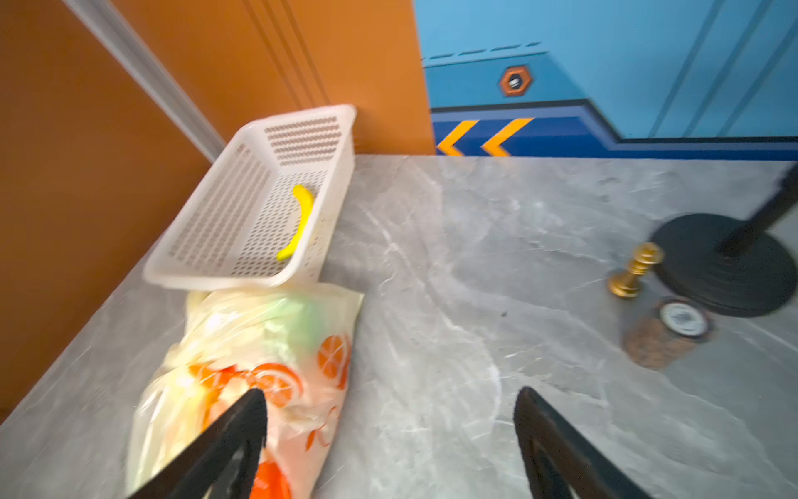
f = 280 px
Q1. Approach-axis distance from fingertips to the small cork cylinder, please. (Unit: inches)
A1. 4.7

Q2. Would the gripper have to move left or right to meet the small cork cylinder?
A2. right

